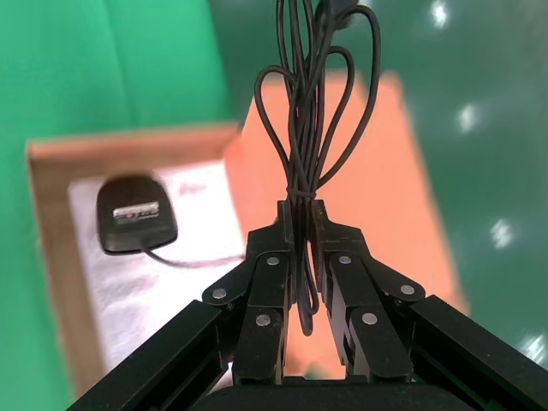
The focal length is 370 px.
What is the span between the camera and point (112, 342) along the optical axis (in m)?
0.35

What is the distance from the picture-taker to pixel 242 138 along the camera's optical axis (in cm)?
41.6

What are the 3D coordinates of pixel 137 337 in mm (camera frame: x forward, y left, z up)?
(353, 130, -126)

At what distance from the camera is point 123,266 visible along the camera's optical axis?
1.204 feet

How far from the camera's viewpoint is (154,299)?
1.213ft

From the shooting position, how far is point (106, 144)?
0.36m

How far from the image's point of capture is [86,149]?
352 mm

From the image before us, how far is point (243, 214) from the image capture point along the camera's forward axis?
1.387 ft

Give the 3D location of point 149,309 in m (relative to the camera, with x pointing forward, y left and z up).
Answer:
(0.365, 0.122, -0.102)

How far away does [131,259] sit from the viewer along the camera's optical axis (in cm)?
37.3

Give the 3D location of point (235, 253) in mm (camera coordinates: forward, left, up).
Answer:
(423, 44, -55)

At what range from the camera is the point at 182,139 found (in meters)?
0.40
